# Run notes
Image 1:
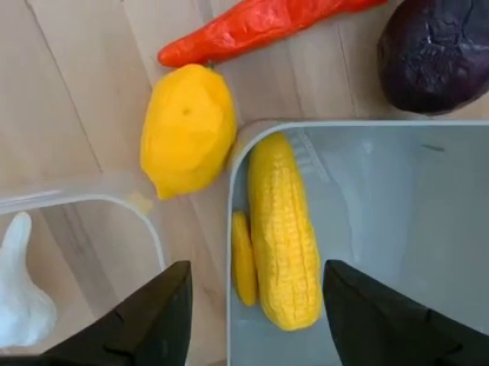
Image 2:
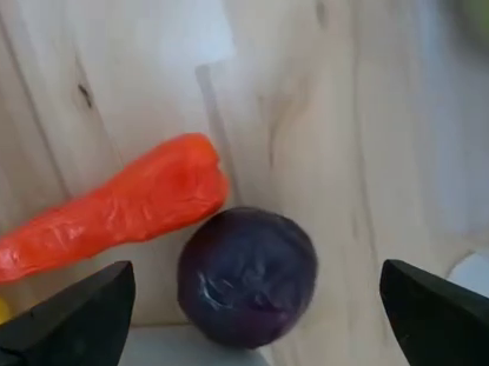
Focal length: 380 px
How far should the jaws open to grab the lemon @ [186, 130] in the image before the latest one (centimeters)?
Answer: 4.6
